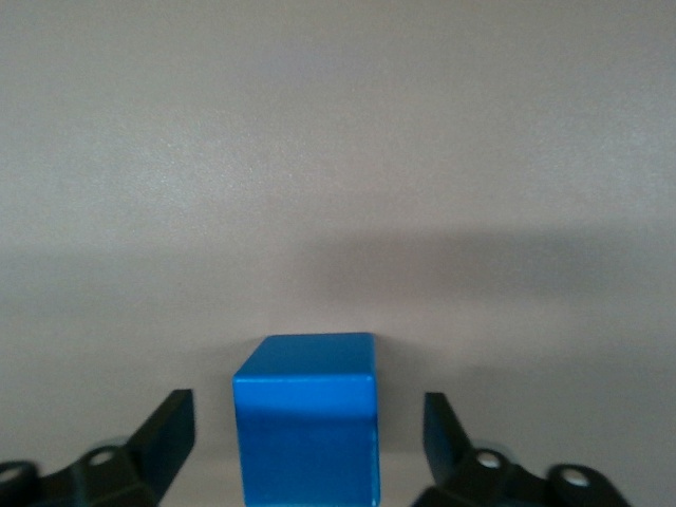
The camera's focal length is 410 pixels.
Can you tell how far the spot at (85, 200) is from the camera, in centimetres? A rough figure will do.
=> About 19 cm.
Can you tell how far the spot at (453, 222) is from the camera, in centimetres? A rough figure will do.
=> About 18 cm.
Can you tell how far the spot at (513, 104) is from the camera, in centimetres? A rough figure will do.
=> About 17 cm.
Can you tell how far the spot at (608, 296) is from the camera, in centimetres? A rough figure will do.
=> About 18 cm.
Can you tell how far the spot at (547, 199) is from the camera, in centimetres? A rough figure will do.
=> About 17 cm.
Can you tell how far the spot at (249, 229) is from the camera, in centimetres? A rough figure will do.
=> About 18 cm.
